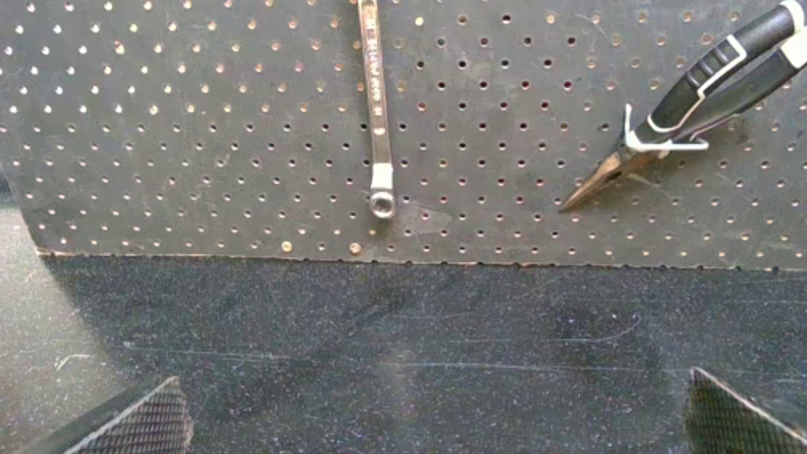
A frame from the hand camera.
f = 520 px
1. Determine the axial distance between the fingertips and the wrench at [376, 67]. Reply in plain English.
Depth-wise, along the approach, the wrench at [376, 67] lies in front of the fingers by 25.3 cm.
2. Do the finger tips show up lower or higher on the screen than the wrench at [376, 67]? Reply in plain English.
In the 2D image, the finger tips appear lower than the wrench at [376, 67].
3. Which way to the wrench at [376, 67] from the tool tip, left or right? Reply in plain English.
To grasp the wrench at [376, 67], the jaws have to slide left.
